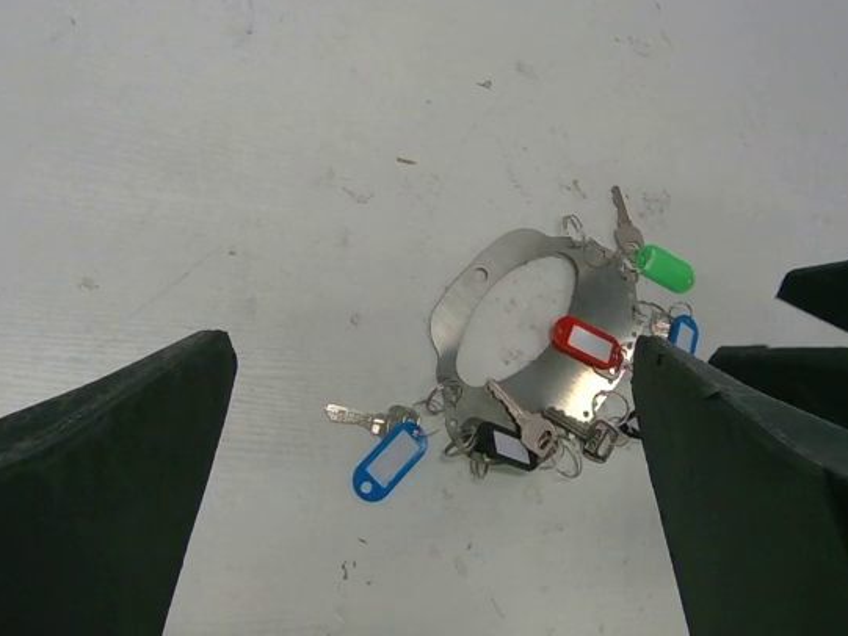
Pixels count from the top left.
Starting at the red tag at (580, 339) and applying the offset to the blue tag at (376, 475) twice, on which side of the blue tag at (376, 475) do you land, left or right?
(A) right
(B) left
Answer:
B
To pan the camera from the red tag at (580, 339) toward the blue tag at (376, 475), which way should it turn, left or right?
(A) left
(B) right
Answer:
A
